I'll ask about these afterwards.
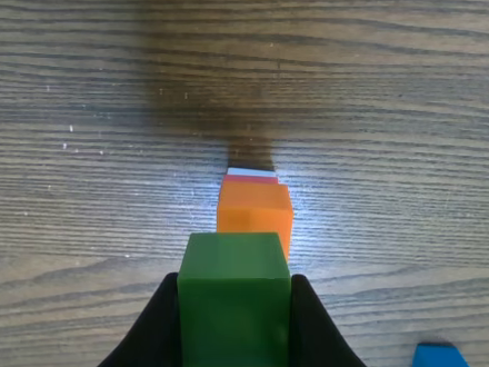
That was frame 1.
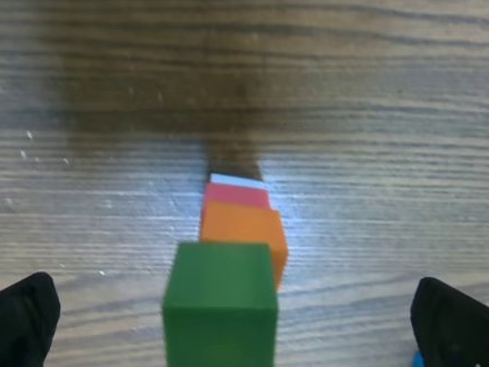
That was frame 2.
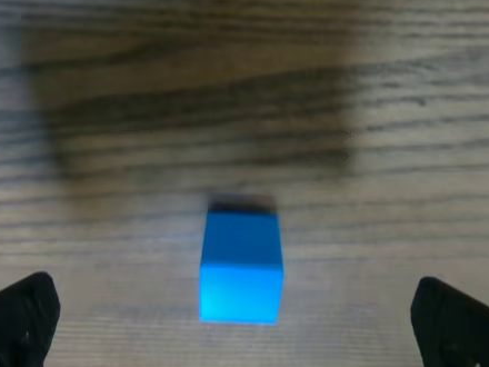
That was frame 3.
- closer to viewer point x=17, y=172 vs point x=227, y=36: point x=227, y=36
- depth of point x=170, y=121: 4.3 inches
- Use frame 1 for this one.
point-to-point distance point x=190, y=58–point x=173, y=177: 2.5 inches
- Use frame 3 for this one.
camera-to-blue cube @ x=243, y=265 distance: 4.3 inches
